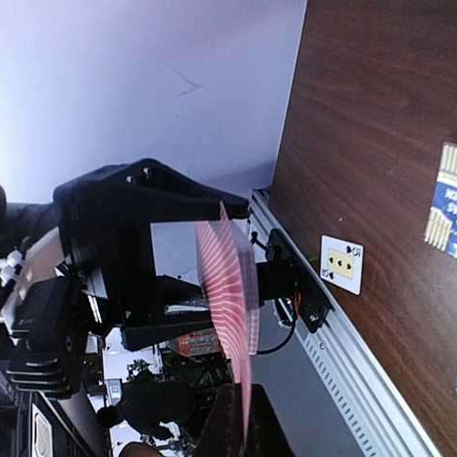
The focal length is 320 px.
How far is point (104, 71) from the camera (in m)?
0.454
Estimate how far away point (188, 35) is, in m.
0.455
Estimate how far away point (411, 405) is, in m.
0.285
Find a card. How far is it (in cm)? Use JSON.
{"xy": [341, 256], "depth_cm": 41.4}
